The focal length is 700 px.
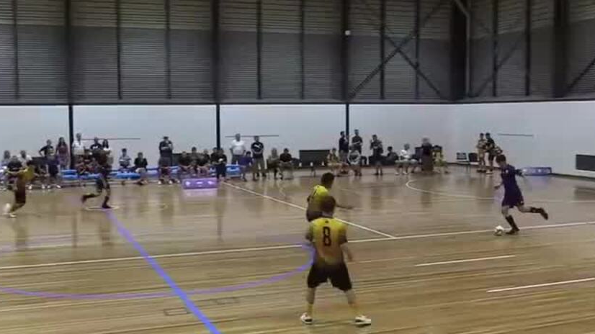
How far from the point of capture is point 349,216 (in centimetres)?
1724

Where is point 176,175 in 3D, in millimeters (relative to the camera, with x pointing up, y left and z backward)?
(-362, 4808, -27997)

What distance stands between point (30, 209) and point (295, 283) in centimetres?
1119

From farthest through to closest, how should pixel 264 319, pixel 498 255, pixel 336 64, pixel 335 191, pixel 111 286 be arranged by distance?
pixel 336 64, pixel 335 191, pixel 498 255, pixel 111 286, pixel 264 319

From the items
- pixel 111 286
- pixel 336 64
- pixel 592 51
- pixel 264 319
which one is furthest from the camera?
pixel 336 64

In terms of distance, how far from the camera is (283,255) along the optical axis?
1241cm

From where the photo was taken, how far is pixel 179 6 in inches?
1187

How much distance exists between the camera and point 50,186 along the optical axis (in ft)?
81.6

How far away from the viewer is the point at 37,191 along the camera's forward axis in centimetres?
2362

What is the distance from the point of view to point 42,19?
93.4 feet

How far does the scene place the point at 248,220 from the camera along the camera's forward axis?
16520 mm

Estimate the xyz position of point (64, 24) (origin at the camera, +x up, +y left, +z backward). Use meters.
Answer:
(5.79, 9.48, -28.72)

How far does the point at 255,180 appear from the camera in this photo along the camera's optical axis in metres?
27.1

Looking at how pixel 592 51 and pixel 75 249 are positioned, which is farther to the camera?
pixel 592 51

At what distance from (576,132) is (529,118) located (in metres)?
2.69

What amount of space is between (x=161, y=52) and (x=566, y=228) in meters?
20.0

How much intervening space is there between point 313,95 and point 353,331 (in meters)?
25.2

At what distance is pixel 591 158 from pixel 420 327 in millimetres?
21562

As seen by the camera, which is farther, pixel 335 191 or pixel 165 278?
pixel 335 191

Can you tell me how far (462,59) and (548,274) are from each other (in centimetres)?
2530

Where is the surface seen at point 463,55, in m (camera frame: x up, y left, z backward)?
(5.48, -8.18, -34.61)

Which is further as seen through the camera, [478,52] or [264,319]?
[478,52]

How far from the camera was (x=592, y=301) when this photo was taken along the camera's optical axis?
9097 mm
